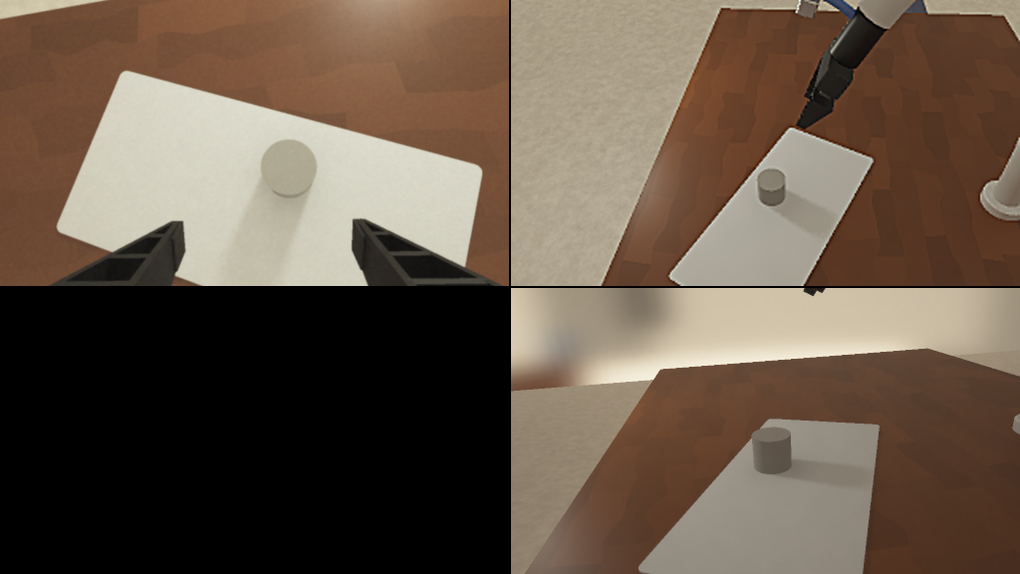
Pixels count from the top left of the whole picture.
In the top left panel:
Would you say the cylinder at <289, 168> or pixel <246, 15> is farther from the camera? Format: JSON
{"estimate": "pixel <246, 15>"}
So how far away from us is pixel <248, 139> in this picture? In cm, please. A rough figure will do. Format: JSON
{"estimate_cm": 44}
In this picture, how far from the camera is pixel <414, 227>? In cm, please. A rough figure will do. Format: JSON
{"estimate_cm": 40}
